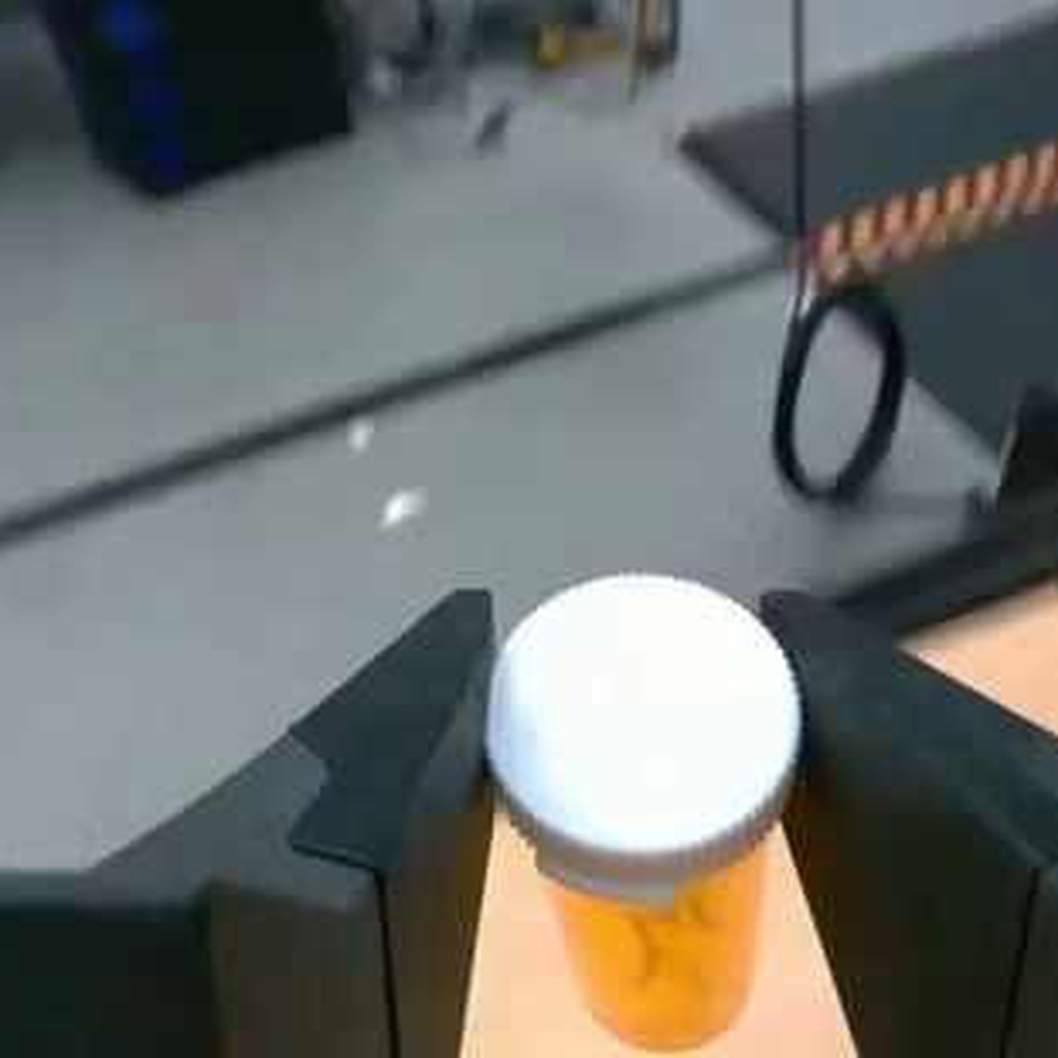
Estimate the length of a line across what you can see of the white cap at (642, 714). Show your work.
Real size ≈ 2.5 cm
Endpoints: (642, 576), (642, 899)
Apparent size = 899 - 576 = 323 px
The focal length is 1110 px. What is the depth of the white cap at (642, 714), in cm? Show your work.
Distance = focal length * real size / apparent size = 1110 * 2.5 / 323 = 8.6 cm
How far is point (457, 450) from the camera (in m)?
1.550
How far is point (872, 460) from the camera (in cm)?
138.3
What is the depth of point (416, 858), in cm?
6.7
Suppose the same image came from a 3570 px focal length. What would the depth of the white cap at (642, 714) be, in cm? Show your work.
Distance = focal length * real size / apparent size = 3570 * 2.5 / 323 = 27.6 cm
